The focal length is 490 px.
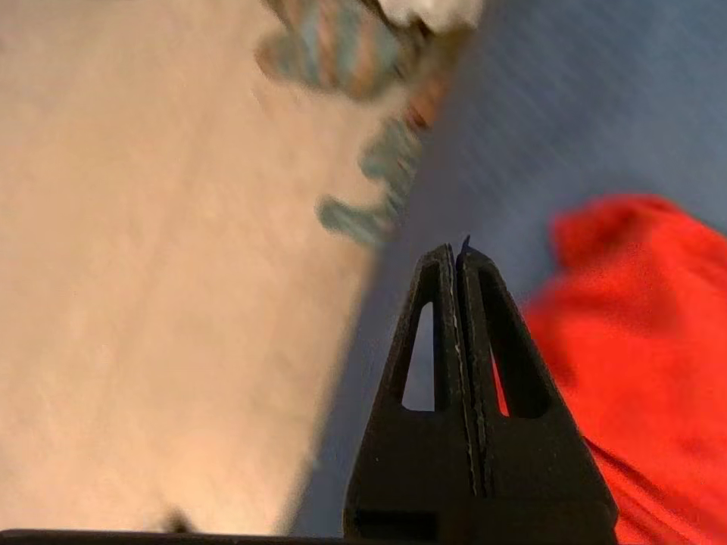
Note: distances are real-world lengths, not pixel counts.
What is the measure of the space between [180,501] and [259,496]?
0.12m

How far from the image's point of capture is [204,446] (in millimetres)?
784

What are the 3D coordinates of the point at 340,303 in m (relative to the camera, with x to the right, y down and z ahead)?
(-0.035, 0.050, 0.814)

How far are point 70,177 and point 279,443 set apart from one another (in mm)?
526

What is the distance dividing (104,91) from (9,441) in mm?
552

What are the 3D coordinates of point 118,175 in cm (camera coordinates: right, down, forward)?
(-38.1, -15.3, 80.8)

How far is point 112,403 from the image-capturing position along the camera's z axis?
78.1 centimetres

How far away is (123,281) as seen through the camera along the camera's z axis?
2.612 ft

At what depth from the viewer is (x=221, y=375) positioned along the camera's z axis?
0.79 meters

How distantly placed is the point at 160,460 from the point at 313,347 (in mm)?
286

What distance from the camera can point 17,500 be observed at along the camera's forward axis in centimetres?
76.3

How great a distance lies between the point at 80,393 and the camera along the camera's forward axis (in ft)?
2.56

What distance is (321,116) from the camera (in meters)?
0.84

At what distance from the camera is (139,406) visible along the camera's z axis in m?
0.78

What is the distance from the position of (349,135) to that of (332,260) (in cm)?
21.2

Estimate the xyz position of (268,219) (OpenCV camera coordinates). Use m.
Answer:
(-0.151, -0.087, 0.817)

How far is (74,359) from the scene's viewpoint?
78.2 cm

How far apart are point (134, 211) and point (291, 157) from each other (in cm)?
25.9
